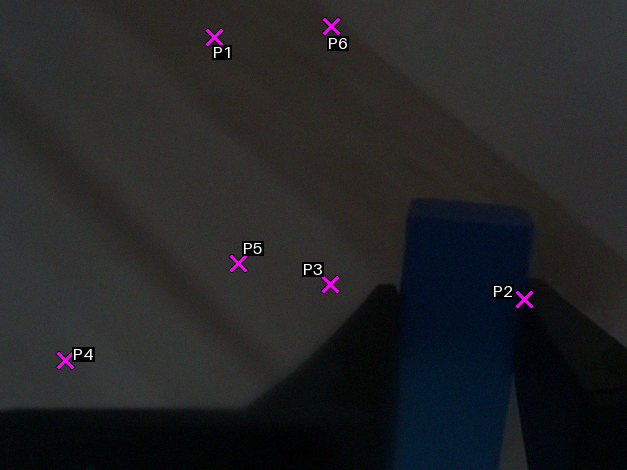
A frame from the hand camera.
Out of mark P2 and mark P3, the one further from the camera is mark P3.
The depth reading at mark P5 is 7in.
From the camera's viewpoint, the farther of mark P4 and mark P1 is mark P4.
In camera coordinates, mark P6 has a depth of 6in.
